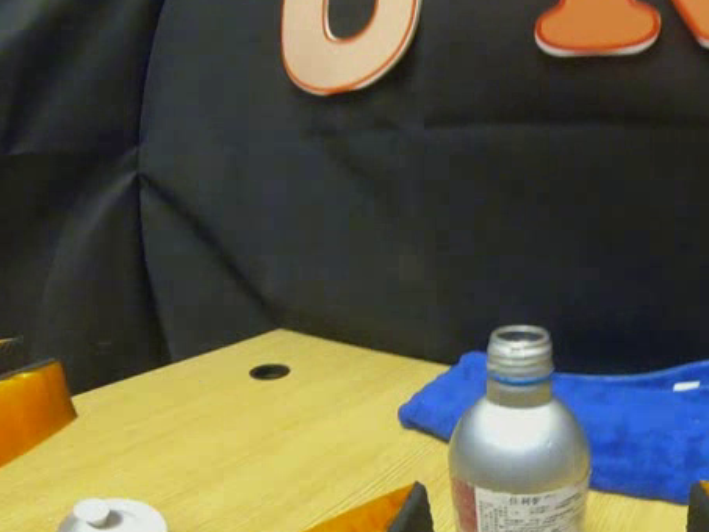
Q1. Is the soft blue towel @ column 644, row 427 in excess of 200mm from the lens? Yes or no?
A1. Yes

Q2. What depth does the camera see pixel column 659, row 212 at in mm? Tell me briefly.
A2. Approximately 375mm.

Q3. How far is the soft blue towel @ column 644, row 427 located from pixel column 313, row 230 in mm? Tell me briefly.
A3. Around 494mm.

Q4. Farther one, pixel column 465, row 22 or pixel column 248, row 208? Answer in a sentence.
A4. Pixel column 248, row 208 is further away.

Q5. distance from camera to pixel column 313, row 230 in mm? Tell me briefly.
A5. Approximately 689mm.

Q6. Please tell me the depth of pixel column 503, row 144 as seen from the camera. Give it in mm. Tell me briefly.
A6. About 463mm.

